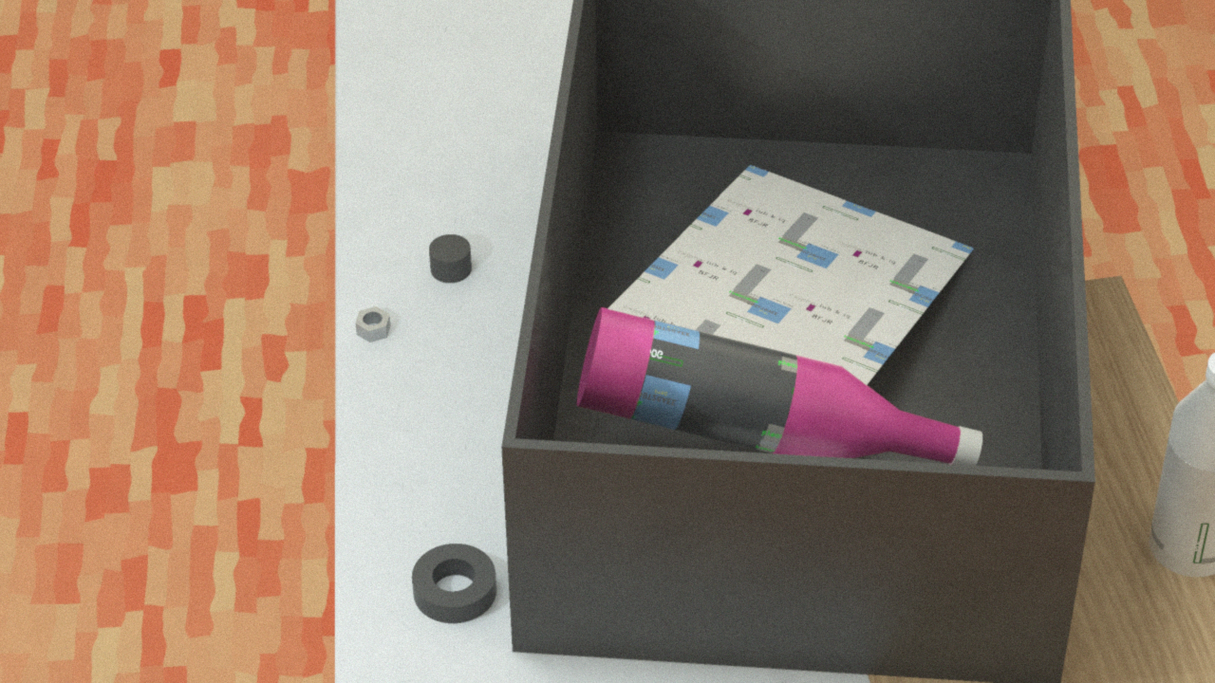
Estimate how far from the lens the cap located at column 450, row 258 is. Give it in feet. 7.5 ft
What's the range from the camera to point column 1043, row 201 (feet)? 7.4 ft
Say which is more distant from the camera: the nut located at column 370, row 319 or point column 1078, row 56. Point column 1078, row 56
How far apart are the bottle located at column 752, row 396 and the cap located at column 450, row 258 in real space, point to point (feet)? 1.2 ft
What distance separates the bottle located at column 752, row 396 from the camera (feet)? 6.6 ft
